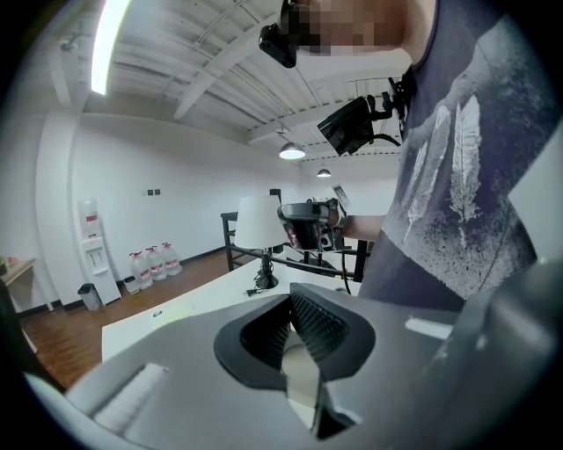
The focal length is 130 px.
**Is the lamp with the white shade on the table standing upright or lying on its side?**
The lamp is standing upright.

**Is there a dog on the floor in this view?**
No, no dog in view.

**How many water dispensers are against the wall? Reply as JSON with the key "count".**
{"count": 1}

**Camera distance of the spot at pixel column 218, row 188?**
about 269 cm

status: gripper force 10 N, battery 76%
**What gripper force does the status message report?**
10 N

